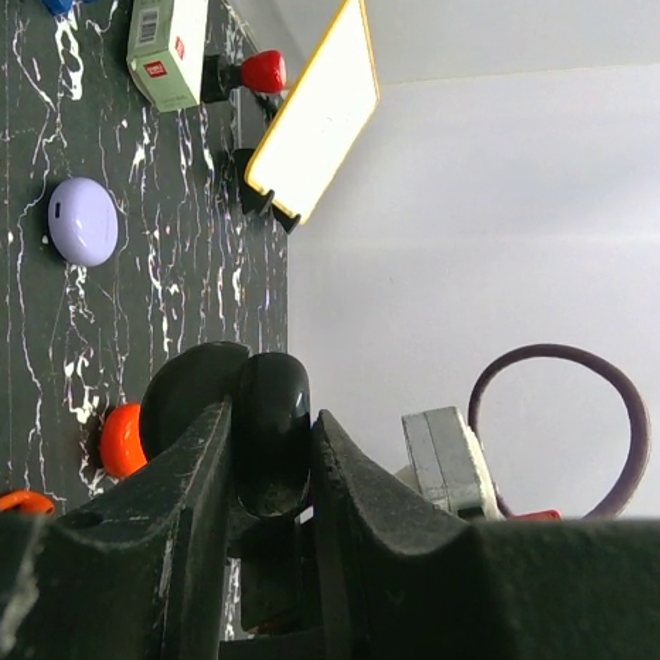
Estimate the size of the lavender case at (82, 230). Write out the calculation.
Real size ≈ 4.8 cm
Edge pixels: (82, 177), (82, 265)
Size in the image = 265 − 177 = 88 px
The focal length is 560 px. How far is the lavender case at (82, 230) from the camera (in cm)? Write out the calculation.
Distance from the camera = focal length × real size / size in the image = 560 × 4.8 / 88 = 30.5 cm
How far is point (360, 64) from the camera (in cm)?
64.5
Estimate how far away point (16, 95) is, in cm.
27.6
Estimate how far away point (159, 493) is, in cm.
8.5
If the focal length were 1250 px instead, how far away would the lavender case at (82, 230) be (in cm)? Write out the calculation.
Distance from the camera = focal length × real size / size in the image = 1250 × 4.8 / 88 = 68.2 cm
